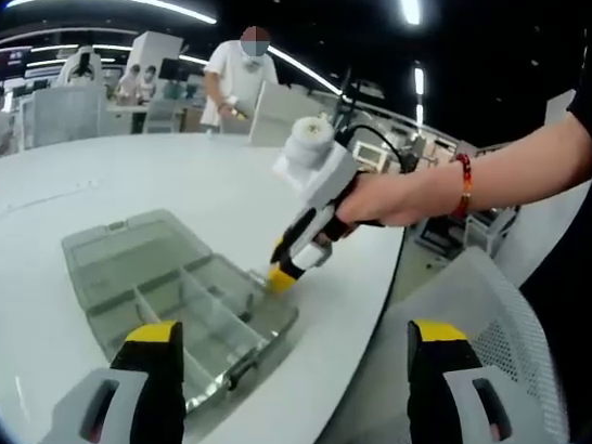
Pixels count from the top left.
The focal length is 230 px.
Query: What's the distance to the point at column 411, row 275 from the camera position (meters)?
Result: 2.04 m.
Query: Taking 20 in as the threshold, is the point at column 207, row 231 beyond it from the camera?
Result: No.
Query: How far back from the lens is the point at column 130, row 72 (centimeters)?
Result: 251 cm.
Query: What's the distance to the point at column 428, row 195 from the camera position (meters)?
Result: 0.19 m.
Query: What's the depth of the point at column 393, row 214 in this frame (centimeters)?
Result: 22 cm.
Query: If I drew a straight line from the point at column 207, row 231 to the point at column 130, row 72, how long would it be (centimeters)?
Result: 429 cm.
